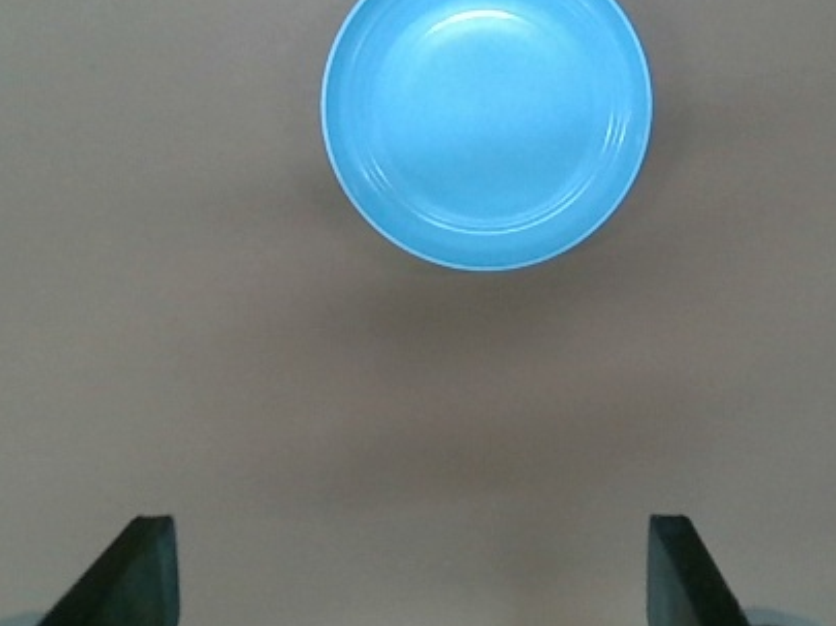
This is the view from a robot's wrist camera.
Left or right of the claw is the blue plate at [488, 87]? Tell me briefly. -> To center on the blue plate at [488, 87], the arm must translate right.
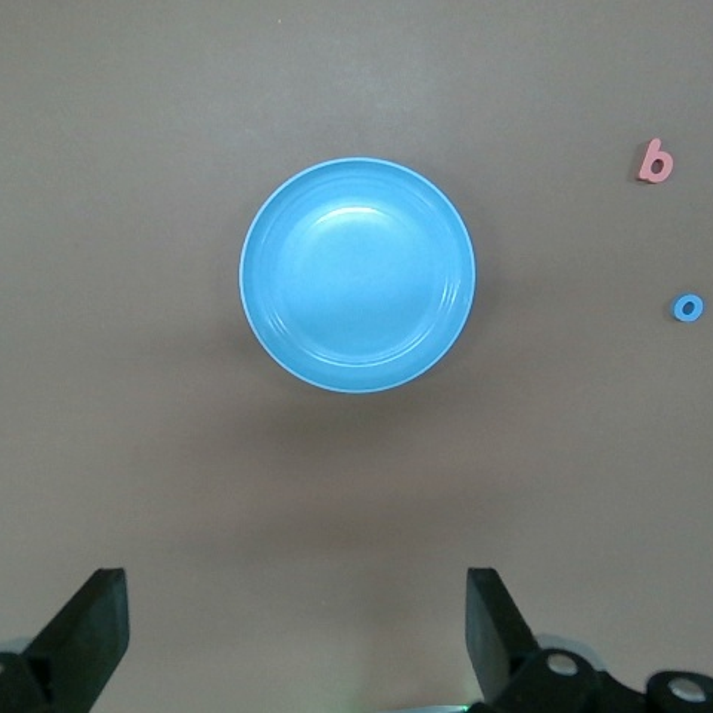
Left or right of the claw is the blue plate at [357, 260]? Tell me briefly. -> To center on the blue plate at [357, 260], the arm must translate right.
